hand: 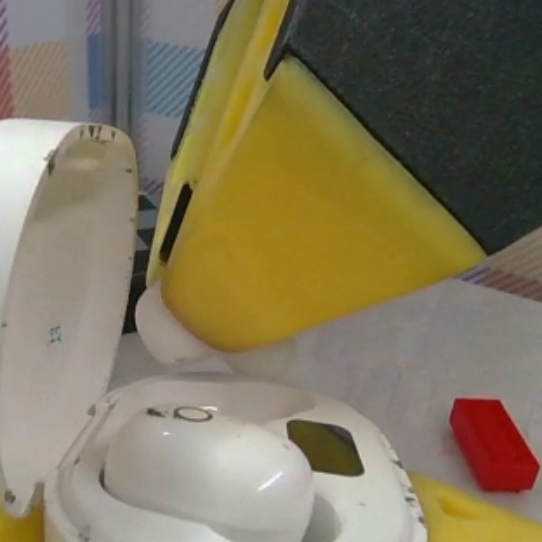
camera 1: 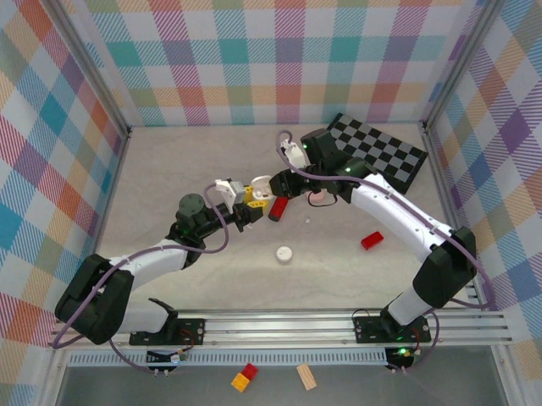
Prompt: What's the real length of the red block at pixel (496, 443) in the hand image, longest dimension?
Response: 69 millimetres

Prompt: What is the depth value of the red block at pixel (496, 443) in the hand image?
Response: 417 millimetres

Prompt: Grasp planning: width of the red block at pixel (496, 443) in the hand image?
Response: 39 millimetres

